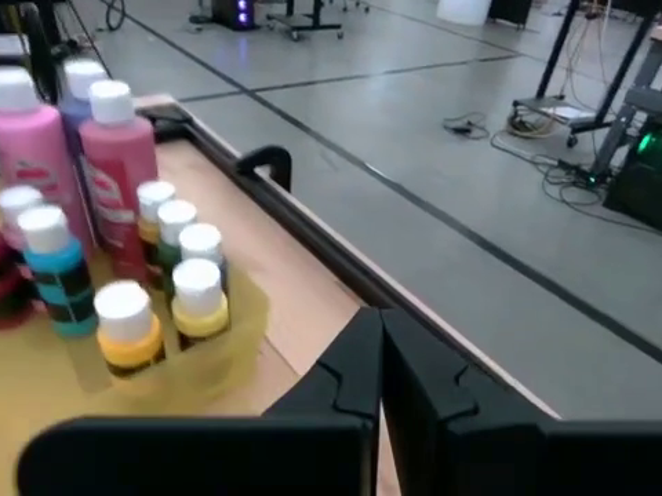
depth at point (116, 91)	0.32 meters.
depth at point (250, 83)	3.51 meters.
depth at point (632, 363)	1.58 meters.
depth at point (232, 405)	0.31 meters.
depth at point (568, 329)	1.68 meters.
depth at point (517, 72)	4.50 meters.
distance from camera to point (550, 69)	3.39 meters.
